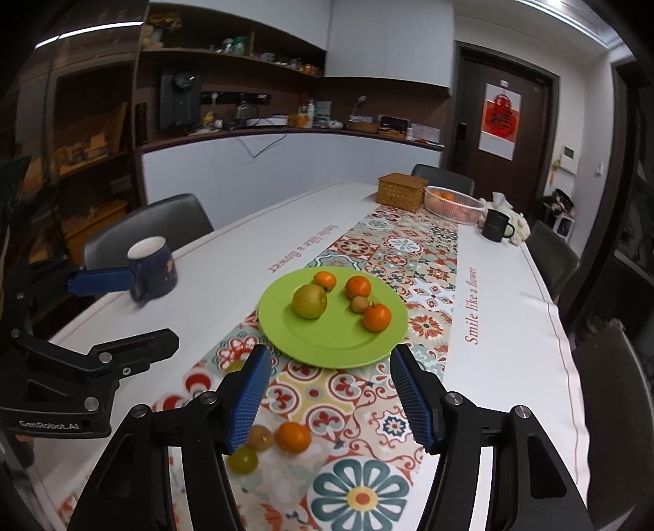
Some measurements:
Q: Depth estimate for the small green fruit near <242, 460>, please.
A: The small green fruit near <242, 460> sits about 0.174 m away.
Q: Are the camera and the yellow-green pear near <310, 300> separated by more than 0.27 m? (yes/no)
A: Yes.
Q: From this vantage point, how far off is the green plate near <327, 347>?
A: 0.319 m or so.
Q: Could you estimate how far the dark blue mug near <153, 268> is from the camera?
A: Its depth is about 0.341 m.
Q: Give me the range from the camera to the kiwi near <260, 437>.
A: Approximately 0.196 m.
Q: Report the depth value at the orange near <293, 436>.
A: Estimated at 0.198 m.
Q: Ranking pixel <294, 192> and pixel <246, 204> by distance from the camera, which comes out farther?
A: The more distant is pixel <294, 192>.
Q: Which one is deeper in the image, pixel <281, 465> or pixel <424, 131>?
A: Pixel <424, 131>, by depth.
